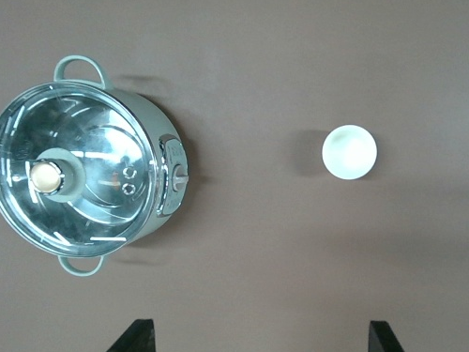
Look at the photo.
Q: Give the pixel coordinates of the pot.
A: column 80, row 167
